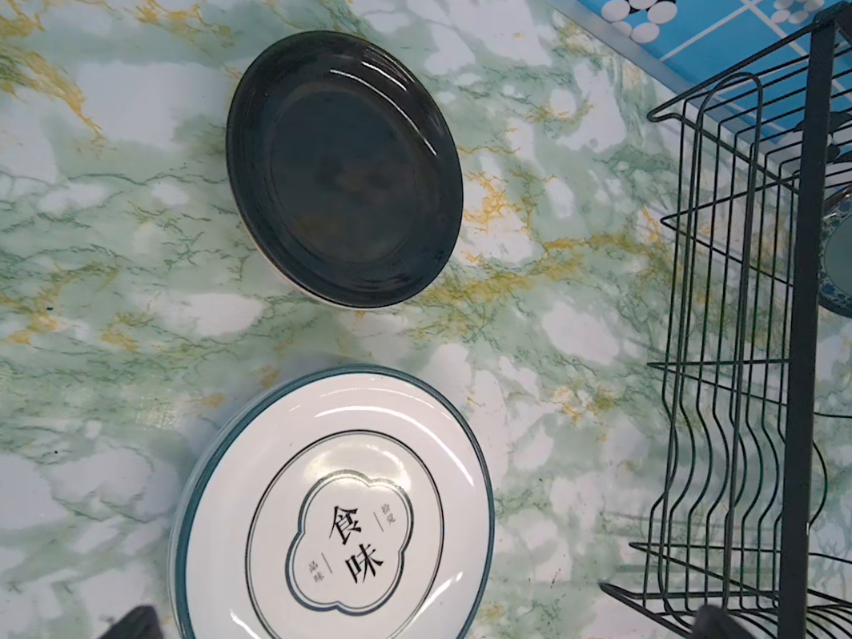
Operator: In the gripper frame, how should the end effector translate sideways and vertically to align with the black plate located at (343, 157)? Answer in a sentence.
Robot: In the end effector's frame, pointing the fingers straight at the black plate located at (343, 157) calls for a shift of 1.7 inches left and 1.1 inches up.
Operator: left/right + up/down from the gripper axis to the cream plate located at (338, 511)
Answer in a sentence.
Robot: Aligning the claw with the cream plate located at (338, 511) in the end effector's frame takes 1.7 inches left and 5.2 inches down.
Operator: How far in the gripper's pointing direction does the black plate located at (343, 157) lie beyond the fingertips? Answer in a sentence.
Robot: Ignoring sideways offset, the black plate located at (343, 157) is ahead of the fingertips along the gripper's pointing direction by 10.8 inches.
